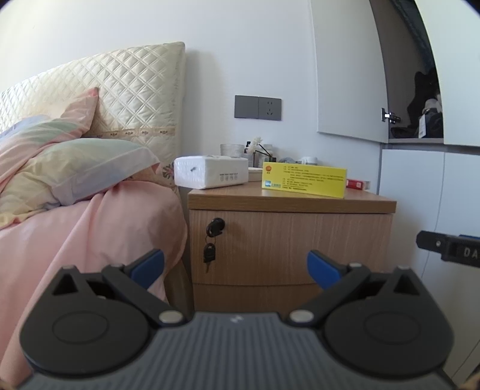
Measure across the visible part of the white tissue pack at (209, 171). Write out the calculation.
Actual span ≈ 15.5 cm
Edges: (174, 173), (248, 170)
Span in the image = √((248 − 174)² + (173 − 170)²) = 74 px
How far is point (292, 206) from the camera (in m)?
0.35
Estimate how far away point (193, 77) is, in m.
0.71
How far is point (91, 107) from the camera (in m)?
0.55
